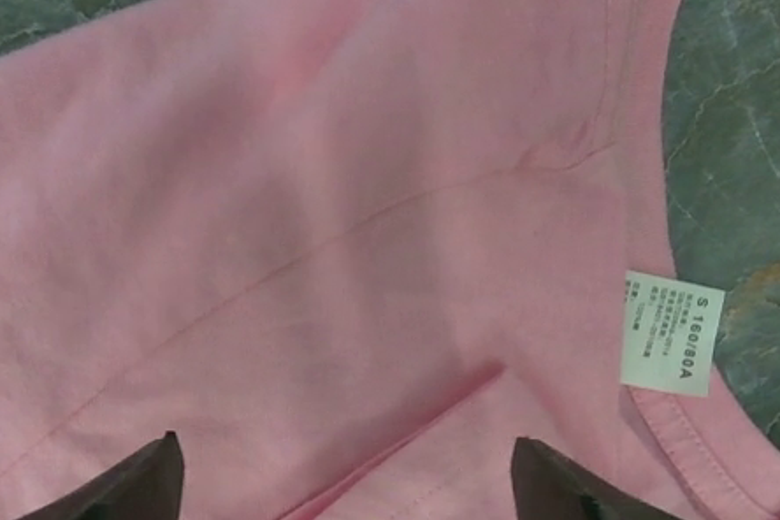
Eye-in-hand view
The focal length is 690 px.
The white neck label at column 671, row 315 is located 10.2 cm from the end effector's fingertips.
Measured from the camera, the pink fabric at column 313, row 213 is 16.0 cm away.
In the left-right direction, the pink fabric at column 313, row 213 is displaced from the claw by 0.7 cm left.
